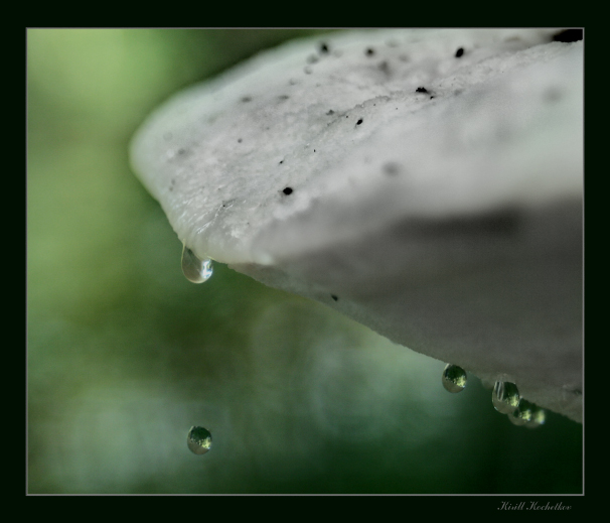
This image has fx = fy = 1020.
Straight-line distance, the mushroom at pixel (400, 189) to the water droplet at pixel (195, 266): 32 mm.
In camera coordinates, the water droplet at pixel (195, 266) has a depth of 123 mm.
